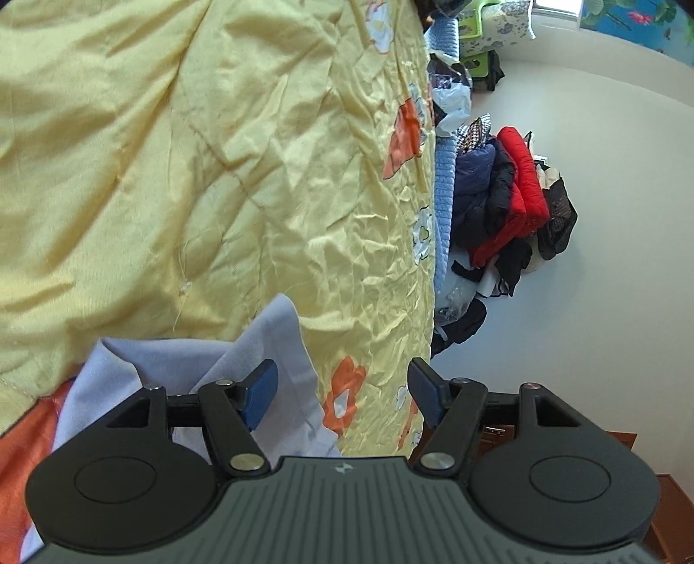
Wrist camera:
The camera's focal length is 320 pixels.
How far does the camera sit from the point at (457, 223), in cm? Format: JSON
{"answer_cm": 135.5}
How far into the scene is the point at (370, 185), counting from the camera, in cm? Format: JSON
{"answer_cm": 30.0}
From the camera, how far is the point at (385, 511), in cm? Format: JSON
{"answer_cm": 4.6}
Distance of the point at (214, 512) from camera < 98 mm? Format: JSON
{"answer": true}
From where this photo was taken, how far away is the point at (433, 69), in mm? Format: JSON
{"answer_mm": 494}
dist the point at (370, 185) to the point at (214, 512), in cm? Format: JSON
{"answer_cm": 29.6}
